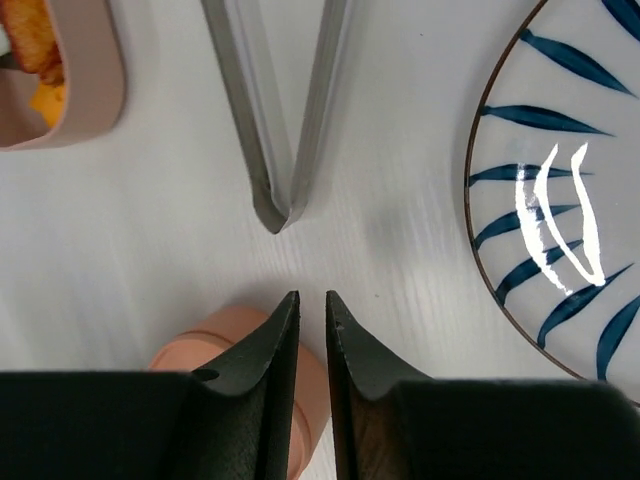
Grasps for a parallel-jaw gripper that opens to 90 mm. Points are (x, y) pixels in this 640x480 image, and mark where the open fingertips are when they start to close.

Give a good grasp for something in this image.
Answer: [[224, 185], [291, 160]]

